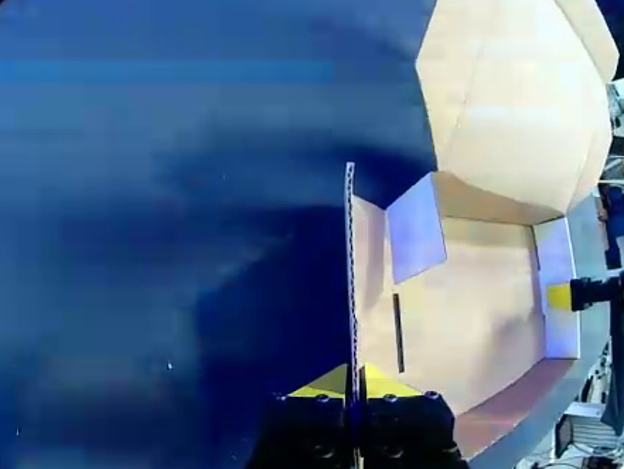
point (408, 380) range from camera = 14.0 centimetres
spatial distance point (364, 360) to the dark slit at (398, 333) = 2.4 centimetres
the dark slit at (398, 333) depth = 14.5 centimetres
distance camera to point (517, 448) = 17.3 centimetres
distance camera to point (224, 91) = 13.9 centimetres
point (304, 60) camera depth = 16.6 centimetres
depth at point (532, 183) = 16.1 centimetres
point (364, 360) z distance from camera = 13.4 centimetres
